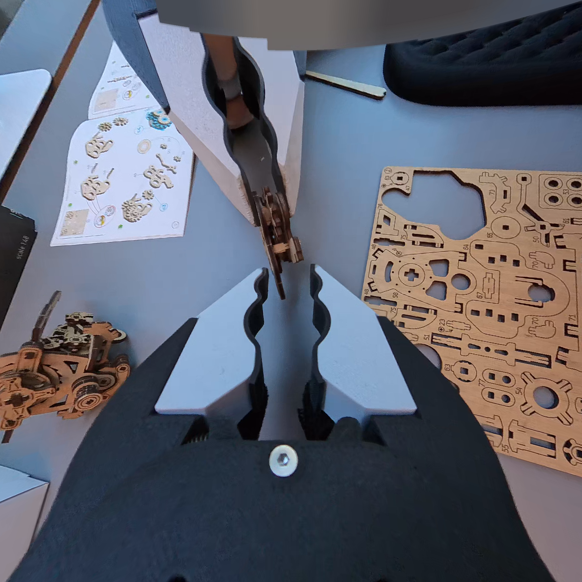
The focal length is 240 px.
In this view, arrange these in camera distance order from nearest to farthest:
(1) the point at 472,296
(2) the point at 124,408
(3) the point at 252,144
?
(2) the point at 124,408 → (1) the point at 472,296 → (3) the point at 252,144

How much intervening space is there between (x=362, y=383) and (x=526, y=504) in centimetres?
12.5

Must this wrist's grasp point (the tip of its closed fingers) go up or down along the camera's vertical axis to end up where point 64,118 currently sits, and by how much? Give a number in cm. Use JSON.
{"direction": "up", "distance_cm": 18.5}

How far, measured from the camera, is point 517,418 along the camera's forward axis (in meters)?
0.123

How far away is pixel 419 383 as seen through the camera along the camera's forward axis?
0.228 ft

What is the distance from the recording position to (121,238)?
0.214 metres

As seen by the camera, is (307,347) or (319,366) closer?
(319,366)

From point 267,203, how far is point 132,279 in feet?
0.472

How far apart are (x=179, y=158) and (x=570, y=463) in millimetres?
326

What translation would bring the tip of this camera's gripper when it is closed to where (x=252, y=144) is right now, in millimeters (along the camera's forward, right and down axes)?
(60, -33, -113)

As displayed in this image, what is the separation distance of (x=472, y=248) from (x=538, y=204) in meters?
0.047

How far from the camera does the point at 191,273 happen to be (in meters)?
0.190

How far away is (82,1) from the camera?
1.151 feet

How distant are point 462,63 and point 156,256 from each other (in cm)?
26.3

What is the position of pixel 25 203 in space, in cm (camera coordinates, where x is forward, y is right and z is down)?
(25.5, -27.7, -9.1)

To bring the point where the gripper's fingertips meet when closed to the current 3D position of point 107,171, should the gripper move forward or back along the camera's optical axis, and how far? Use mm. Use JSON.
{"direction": "forward", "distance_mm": 85}

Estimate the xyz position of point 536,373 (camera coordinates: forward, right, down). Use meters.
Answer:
(0.126, 0.127, 0.043)

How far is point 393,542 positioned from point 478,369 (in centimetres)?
12.5

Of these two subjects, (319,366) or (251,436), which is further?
(251,436)

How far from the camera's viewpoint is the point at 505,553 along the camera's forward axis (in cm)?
4.2

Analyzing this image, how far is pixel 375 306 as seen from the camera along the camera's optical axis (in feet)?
0.499

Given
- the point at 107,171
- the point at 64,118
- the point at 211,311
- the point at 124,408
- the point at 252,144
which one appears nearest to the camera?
the point at 124,408

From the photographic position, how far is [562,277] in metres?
0.135

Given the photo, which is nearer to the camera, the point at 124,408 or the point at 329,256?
the point at 124,408

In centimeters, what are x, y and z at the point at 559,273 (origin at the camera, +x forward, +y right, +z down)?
(13.6, 15.0, -1.0)

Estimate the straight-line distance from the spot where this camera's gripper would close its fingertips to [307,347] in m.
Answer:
0.052

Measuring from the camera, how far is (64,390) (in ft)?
0.487
